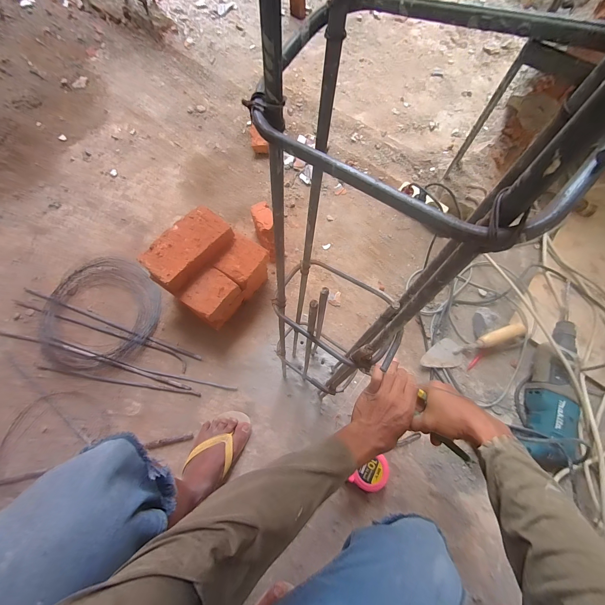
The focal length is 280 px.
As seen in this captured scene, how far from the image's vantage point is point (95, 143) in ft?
3.164

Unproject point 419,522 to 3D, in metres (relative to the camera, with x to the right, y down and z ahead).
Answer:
(0.184, 0.347, 0.438)

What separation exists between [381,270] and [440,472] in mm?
521

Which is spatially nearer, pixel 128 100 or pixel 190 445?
pixel 190 445

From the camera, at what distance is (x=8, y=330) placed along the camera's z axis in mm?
735

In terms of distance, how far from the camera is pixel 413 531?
16.11 inches

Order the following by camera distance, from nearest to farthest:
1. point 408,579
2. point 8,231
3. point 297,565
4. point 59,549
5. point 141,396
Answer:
point 59,549 < point 408,579 < point 297,565 < point 141,396 < point 8,231

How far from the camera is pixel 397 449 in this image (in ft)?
2.149

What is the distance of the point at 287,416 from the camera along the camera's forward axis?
0.679 metres

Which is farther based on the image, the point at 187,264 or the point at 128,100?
the point at 128,100

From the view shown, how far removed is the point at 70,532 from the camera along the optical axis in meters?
0.218

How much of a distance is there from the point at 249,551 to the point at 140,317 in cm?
62.7

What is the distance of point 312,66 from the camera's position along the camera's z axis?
104.1 centimetres

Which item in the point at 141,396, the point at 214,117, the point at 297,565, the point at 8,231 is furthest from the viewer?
the point at 214,117

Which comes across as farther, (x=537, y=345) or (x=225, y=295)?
(x=537, y=345)

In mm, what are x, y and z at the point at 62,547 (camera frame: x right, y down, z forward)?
(-184, 187, 213)

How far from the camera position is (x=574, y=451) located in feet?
1.994

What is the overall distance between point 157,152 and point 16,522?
1057 mm

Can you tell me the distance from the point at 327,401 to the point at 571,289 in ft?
2.364

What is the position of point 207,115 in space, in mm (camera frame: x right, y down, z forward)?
(-344, -676, 1005)

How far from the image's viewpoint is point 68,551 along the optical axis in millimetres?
213

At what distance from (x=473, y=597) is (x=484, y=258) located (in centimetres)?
77.6

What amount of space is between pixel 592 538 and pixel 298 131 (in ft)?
3.701
